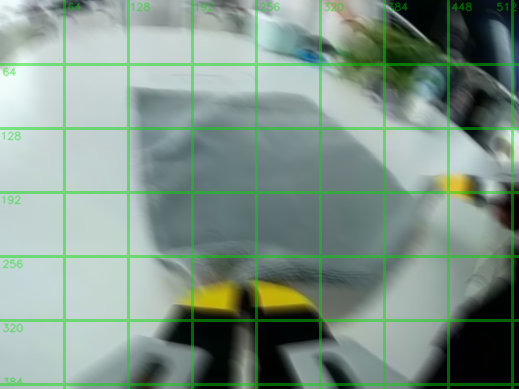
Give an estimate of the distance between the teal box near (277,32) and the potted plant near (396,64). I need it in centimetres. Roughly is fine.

43

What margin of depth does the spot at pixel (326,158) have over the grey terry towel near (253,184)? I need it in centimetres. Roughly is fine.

8

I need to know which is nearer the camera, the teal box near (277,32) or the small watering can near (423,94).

small watering can

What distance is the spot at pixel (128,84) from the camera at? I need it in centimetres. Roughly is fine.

34

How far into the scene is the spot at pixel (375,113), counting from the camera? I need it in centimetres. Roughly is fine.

59

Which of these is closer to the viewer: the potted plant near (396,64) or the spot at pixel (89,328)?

spot at pixel (89,328)

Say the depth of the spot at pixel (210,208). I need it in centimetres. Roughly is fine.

21

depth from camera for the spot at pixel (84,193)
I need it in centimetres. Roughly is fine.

18

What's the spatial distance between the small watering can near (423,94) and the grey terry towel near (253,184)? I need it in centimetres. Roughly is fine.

72

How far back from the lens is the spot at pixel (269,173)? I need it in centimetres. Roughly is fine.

26

